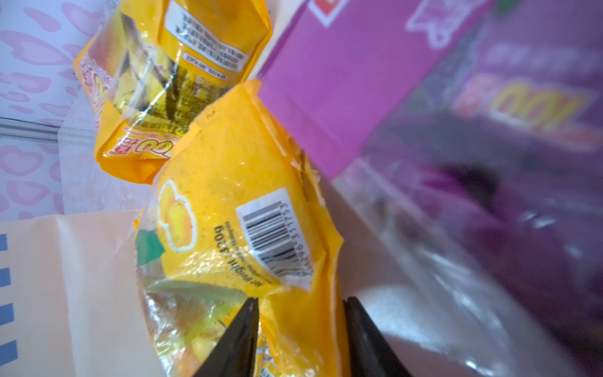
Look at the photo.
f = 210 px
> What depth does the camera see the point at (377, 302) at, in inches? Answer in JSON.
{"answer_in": 4.4}
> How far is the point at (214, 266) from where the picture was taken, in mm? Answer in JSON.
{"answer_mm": 93}
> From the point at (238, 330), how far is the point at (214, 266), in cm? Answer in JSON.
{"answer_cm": 2.9}
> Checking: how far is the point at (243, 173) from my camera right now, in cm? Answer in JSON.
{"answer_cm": 8.7}
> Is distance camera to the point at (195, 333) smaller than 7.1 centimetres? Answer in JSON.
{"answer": false}
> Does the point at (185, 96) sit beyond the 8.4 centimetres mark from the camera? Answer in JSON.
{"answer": true}
